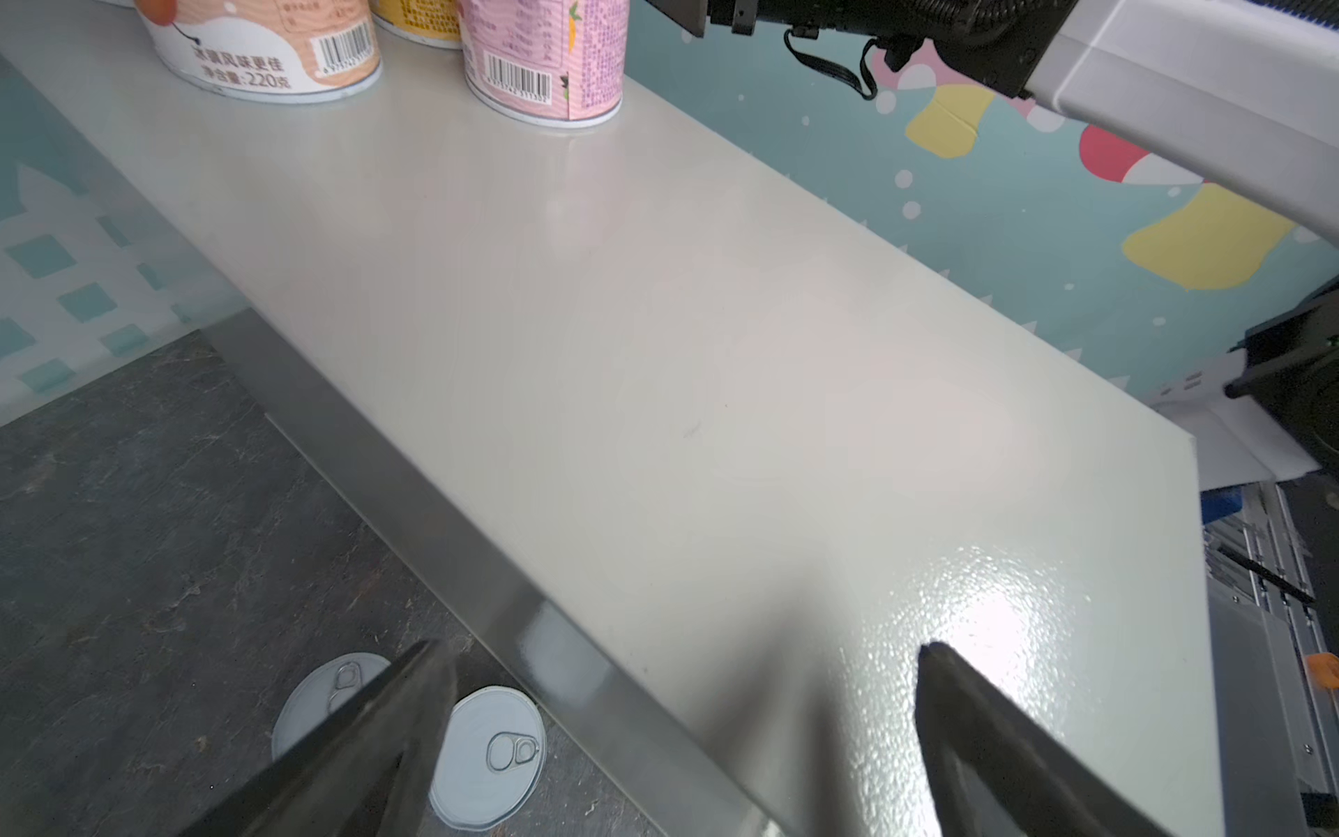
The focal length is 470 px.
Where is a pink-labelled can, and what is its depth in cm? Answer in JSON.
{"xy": [546, 50], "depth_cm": 19.1}
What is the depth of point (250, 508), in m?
0.41
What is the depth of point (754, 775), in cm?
9.7
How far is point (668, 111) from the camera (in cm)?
24.7
